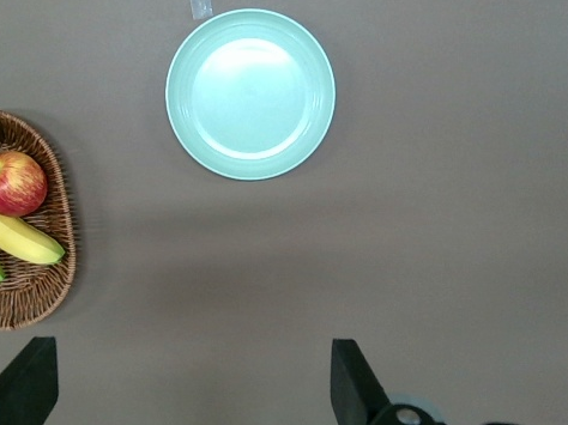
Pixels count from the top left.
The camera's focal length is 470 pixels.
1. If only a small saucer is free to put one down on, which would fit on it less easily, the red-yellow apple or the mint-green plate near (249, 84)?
the mint-green plate
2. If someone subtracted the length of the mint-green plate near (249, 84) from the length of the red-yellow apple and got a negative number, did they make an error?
no
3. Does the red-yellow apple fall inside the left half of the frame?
yes
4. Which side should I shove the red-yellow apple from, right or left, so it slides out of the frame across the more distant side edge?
left
